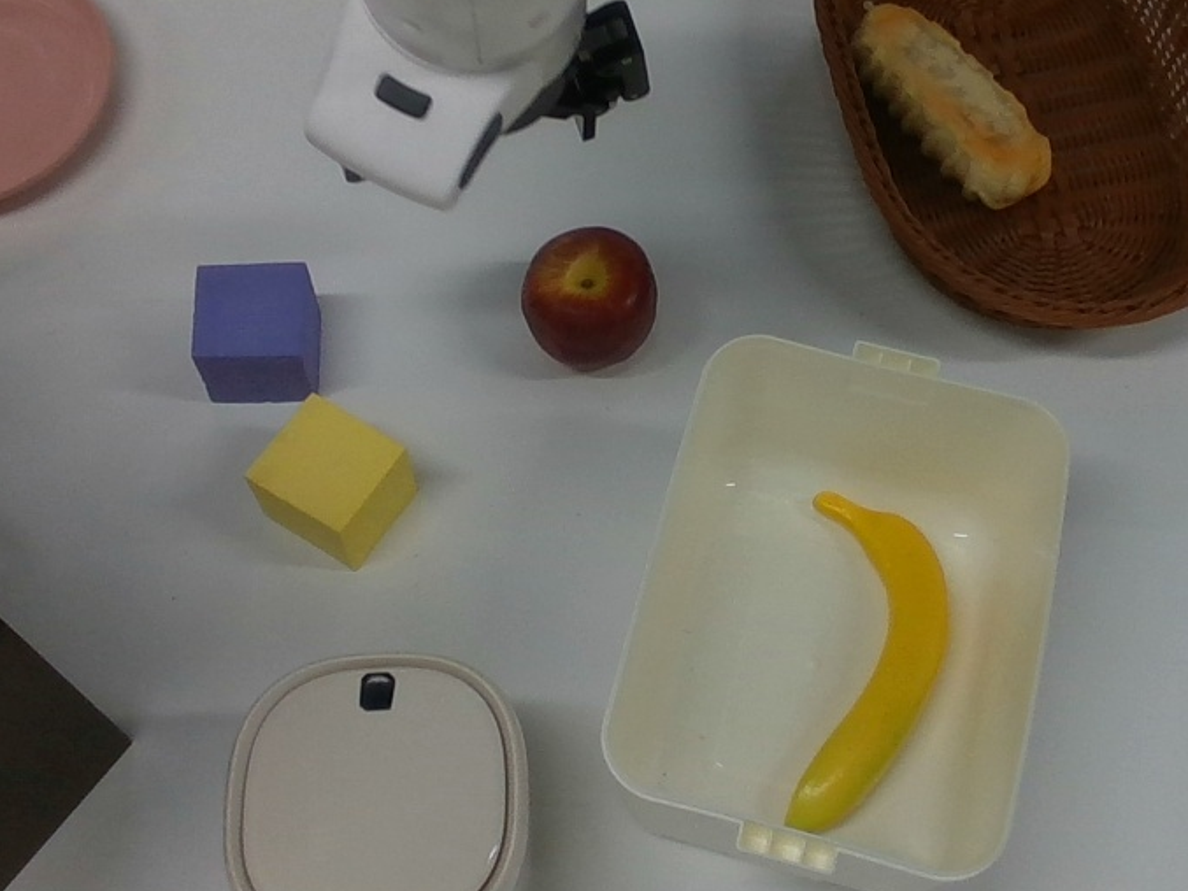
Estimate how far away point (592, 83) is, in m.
0.76
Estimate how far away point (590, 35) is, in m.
0.70
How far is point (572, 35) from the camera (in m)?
0.61
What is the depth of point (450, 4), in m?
0.53
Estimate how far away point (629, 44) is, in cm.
70.3
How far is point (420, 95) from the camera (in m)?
0.59
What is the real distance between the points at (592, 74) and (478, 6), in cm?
22.6
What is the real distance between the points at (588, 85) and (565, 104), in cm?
3.5
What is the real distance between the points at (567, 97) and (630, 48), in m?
0.04
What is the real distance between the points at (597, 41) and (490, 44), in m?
0.14
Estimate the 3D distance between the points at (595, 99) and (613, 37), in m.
0.05
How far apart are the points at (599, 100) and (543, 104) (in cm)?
8.5
